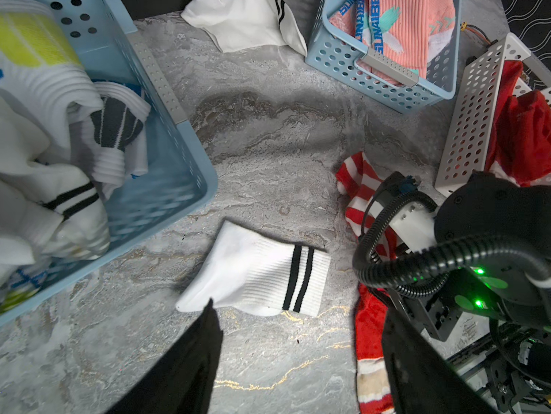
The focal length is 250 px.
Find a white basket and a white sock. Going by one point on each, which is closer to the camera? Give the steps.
White basket: pixel (470, 127), depth ≈ 39.5 cm
White sock: pixel (260, 275), depth ≈ 27.9 cm
Compare the depths: 27.9 < 39.5
Answer: white sock
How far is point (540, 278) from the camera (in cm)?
12.7
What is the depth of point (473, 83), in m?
0.44
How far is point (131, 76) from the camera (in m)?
0.26
